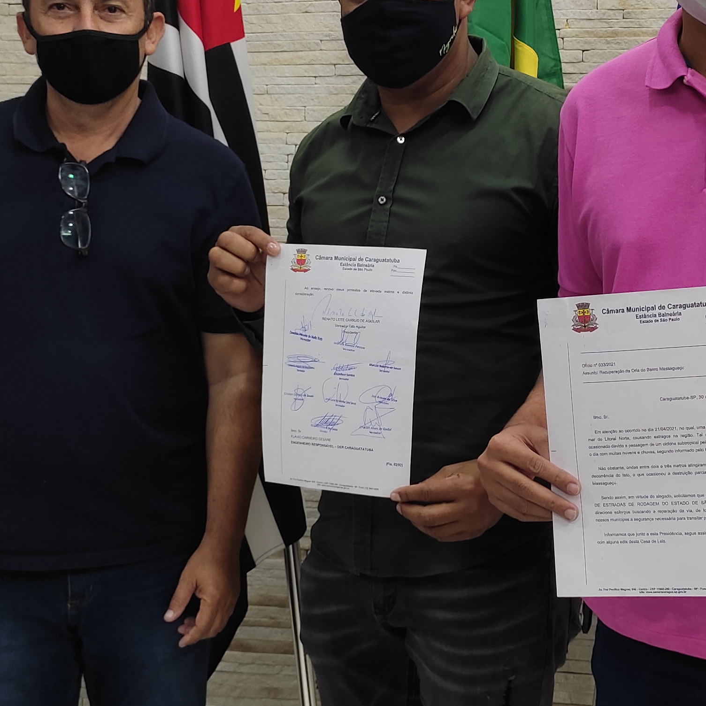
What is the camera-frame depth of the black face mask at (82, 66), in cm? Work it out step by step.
Edges: (37, 63), (141, 60)
Physical size across the line of sight ≈ 13.6 cm
Size in pixels = √((141 − 37)² + (63 − 60)²) = 104 px
Focal length ≈ 1410 px
Depth = focal length × physical size / size in pixels = 1410 × 13.6 / 104 = 184.4 cm
